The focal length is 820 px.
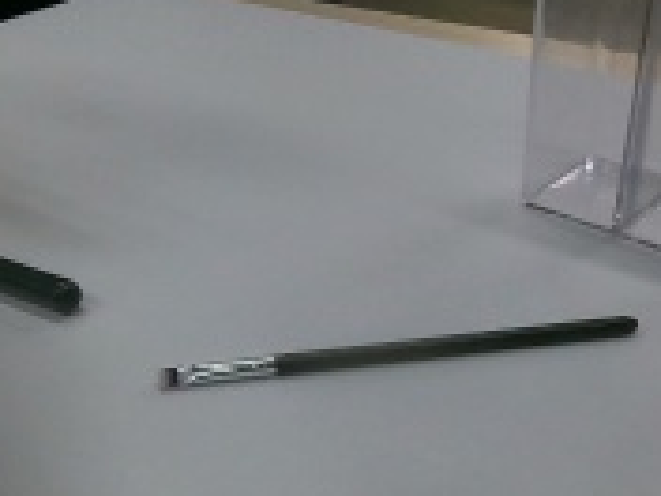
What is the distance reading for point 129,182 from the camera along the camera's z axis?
0.375 m

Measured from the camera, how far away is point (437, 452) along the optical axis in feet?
0.721

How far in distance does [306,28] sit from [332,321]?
32.8 centimetres

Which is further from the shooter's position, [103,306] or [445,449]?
[103,306]

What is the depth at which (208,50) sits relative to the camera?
0.534m

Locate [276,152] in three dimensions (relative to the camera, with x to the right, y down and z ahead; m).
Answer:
(-0.026, -0.045, 0.393)

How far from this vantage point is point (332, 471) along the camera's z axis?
0.709ft

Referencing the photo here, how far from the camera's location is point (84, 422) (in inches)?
9.37

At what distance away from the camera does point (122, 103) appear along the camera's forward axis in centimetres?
46.3

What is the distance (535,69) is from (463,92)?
0.451ft

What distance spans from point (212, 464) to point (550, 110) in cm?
17.9

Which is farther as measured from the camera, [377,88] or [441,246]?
[377,88]

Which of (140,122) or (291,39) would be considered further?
(291,39)

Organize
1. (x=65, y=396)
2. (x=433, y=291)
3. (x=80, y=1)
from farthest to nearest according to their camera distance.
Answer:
(x=80, y=1)
(x=433, y=291)
(x=65, y=396)

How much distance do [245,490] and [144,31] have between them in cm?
43.6

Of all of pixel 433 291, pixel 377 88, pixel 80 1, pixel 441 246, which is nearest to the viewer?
pixel 433 291

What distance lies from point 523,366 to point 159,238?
157mm

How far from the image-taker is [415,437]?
22.5cm

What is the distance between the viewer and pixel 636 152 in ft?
0.946

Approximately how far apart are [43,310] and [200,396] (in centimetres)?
8.2

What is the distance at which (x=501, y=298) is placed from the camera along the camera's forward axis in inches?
11.01

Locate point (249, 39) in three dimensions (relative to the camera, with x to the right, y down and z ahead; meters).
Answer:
(-0.053, -0.136, 0.543)

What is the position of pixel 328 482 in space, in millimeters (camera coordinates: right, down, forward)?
(-1, 62, 213)
